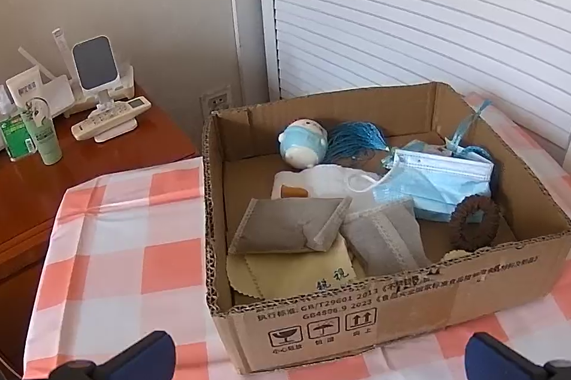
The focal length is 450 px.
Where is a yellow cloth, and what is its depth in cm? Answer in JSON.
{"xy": [270, 275], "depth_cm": 33.2}
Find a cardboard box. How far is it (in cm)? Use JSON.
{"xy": [330, 324], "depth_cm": 27.3}
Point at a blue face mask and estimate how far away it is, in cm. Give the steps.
Pixel: (437, 183)
Edge pixels: (381, 179), (490, 195)
Apparent size = sqrt((490 - 381)^2 + (195 - 179)^2) = 110 px
Physical size ≈ 9.4 cm
Depth = focal length * physical size / apparent size = 450 * 9.4 / 110 = 38.5 cm
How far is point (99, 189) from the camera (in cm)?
45.6
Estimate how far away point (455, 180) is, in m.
0.361
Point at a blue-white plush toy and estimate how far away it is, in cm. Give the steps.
Pixel: (303, 142)
Edge pixels: (286, 161), (321, 126)
Apparent size = sqrt((321 - 286)^2 + (161 - 126)^2) = 49 px
Physical size ≈ 4.9 cm
Depth = focal length * physical size / apparent size = 450 * 4.9 / 49 = 45.0 cm
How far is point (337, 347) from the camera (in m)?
0.295
